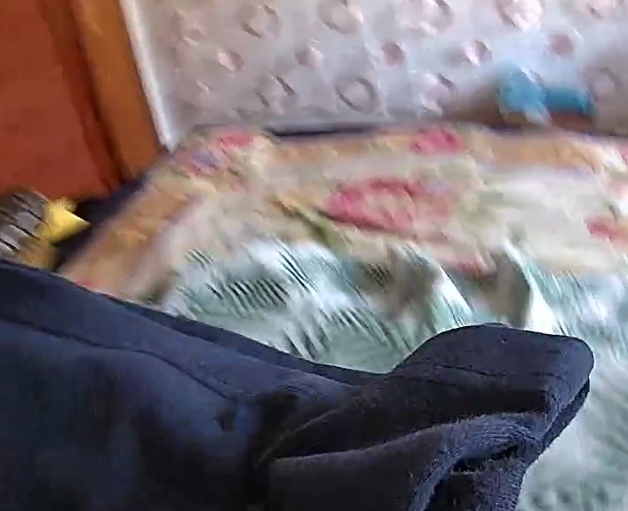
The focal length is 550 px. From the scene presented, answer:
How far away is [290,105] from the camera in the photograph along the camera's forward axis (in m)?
2.14

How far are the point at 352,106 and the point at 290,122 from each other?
26.5cm

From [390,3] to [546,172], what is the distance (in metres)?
1.03

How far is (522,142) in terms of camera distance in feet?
3.96

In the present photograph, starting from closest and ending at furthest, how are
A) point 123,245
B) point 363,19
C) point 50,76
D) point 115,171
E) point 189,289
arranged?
point 189,289
point 123,245
point 50,76
point 115,171
point 363,19

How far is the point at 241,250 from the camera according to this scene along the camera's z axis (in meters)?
0.80

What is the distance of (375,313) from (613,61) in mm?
1506

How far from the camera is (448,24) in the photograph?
69.75 inches

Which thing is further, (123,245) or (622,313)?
(123,245)

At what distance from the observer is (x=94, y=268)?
0.94m

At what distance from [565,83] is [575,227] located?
1081 millimetres

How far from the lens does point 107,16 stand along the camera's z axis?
1.97 m

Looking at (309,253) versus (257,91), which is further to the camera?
(257,91)

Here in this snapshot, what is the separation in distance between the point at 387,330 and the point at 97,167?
1044 mm

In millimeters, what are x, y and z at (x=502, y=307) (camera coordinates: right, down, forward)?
(231, 57, 656)

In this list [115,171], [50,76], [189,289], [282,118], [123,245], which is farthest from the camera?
[282,118]

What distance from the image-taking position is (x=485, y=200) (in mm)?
997

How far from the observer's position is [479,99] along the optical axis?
1.87 m

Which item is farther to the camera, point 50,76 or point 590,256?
point 50,76

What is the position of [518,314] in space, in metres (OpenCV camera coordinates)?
(0.254, 0.066, 0.657)

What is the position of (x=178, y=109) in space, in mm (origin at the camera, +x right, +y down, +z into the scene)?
(-584, -657, 2330)

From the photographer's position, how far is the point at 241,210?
1111mm

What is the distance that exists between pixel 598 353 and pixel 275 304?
0.43m
